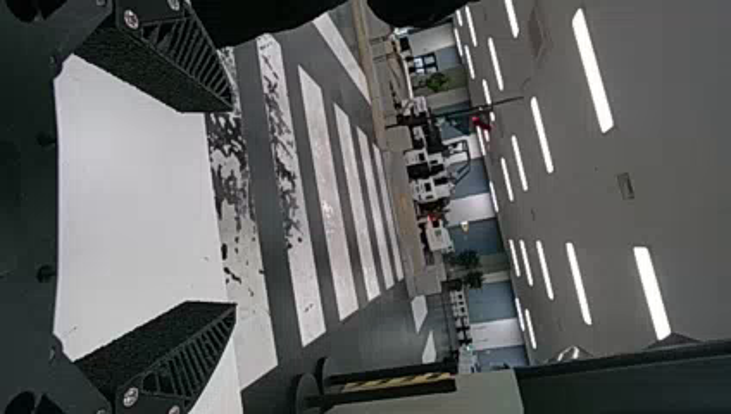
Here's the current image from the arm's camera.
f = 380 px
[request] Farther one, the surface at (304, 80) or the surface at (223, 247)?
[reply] surface at (304, 80)
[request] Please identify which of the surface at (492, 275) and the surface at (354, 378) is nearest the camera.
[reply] surface at (354, 378)
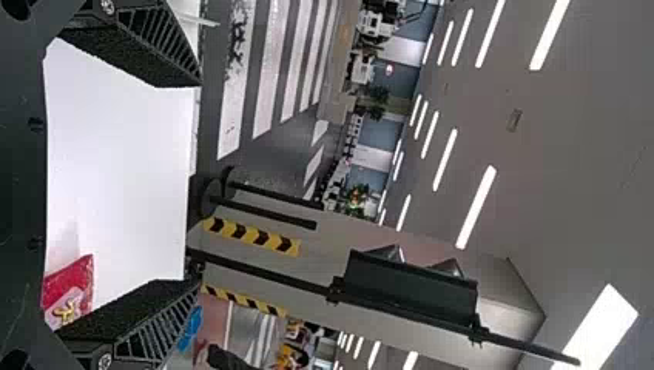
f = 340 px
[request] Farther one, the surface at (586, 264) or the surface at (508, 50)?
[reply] surface at (508, 50)
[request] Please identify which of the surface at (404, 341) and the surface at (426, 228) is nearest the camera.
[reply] surface at (404, 341)
